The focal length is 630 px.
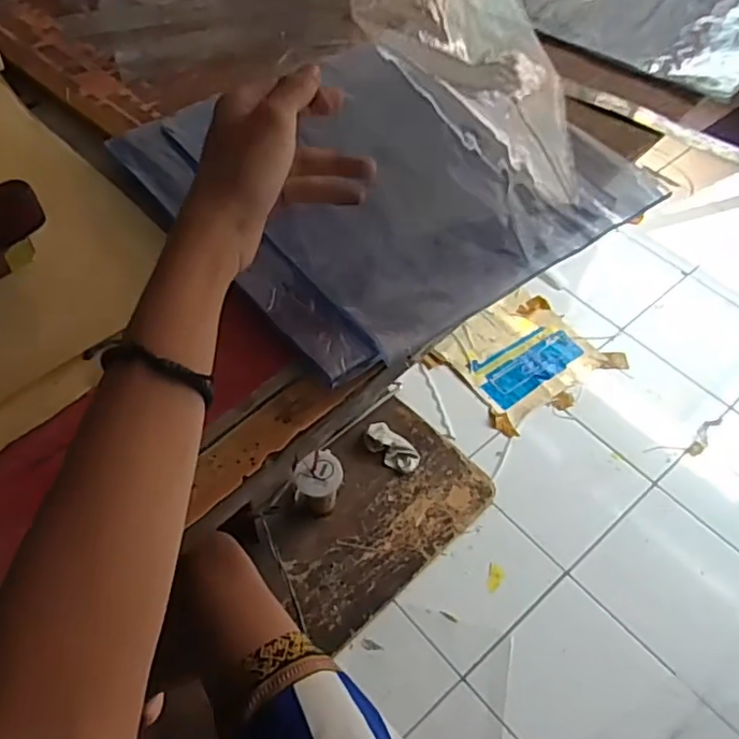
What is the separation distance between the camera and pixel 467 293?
1.438 feet

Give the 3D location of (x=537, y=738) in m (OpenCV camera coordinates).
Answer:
(0.284, 0.631, 1.061)

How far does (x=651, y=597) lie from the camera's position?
1.218 metres

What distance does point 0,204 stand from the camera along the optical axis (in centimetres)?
41.0

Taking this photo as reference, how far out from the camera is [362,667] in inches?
43.25

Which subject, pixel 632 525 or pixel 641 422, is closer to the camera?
pixel 632 525

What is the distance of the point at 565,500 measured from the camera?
1314 mm

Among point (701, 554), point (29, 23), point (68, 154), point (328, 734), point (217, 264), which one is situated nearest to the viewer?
point (217, 264)

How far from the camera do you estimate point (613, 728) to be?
3.483 ft

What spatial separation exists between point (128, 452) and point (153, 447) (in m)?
0.012

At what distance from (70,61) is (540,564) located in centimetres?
111.5

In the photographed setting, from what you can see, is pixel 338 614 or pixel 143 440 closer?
pixel 143 440

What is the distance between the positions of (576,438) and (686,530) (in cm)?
27.3

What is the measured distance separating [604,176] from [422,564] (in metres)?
0.884

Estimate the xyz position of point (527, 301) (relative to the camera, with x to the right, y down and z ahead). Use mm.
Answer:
(390, -166, 1607)

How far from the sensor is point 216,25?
0.645 meters

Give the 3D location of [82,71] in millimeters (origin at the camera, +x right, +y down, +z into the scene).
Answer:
(-274, -282, 593)

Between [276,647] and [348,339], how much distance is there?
0.255 metres

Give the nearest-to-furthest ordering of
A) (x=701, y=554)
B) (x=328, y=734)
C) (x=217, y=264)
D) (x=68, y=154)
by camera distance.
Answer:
(x=217, y=264) → (x=328, y=734) → (x=68, y=154) → (x=701, y=554)

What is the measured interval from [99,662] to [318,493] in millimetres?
930

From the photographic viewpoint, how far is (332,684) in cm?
49.1

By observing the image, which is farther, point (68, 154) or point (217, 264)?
point (68, 154)

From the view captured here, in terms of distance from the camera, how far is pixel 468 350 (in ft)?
4.944
